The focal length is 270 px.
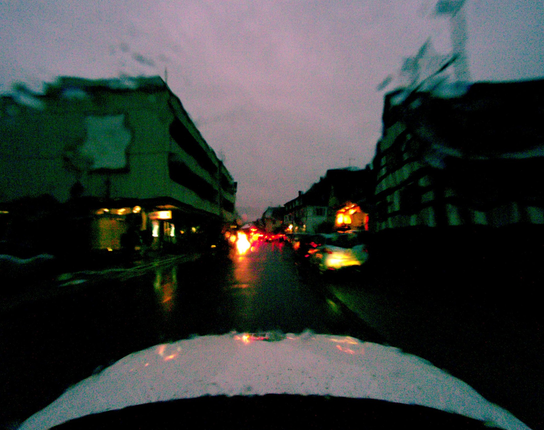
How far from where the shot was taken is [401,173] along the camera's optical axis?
14018 mm

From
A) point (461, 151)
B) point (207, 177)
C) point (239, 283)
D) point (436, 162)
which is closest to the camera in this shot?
point (461, 151)

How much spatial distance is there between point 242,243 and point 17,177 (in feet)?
153

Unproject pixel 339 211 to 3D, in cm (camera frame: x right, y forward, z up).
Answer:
(804, 3248, 37)

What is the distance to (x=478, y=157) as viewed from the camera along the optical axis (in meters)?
6.52

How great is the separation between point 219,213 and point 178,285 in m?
29.0

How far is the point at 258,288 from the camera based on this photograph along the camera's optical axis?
731 centimetres

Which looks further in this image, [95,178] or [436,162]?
[95,178]

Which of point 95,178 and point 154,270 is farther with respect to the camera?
point 95,178

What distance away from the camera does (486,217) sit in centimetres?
1030

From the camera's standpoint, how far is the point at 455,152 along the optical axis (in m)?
6.70

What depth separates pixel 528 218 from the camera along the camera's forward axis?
10179mm

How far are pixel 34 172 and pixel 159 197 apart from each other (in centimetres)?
898

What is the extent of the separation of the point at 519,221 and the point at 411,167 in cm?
447

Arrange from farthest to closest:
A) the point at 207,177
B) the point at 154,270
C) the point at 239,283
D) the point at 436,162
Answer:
the point at 207,177 → the point at 154,270 → the point at 436,162 → the point at 239,283

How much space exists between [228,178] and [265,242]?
41.3 ft

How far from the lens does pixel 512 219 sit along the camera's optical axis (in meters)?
10.2

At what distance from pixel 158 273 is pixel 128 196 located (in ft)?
27.1

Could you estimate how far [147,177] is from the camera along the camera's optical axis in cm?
1799

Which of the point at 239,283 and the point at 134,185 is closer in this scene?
the point at 239,283

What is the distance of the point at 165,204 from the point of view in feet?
59.0

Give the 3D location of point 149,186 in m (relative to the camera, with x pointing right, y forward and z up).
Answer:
(-8.26, 17.86, 1.86)

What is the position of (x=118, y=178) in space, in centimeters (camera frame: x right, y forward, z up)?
(-1047, 1793, 244)
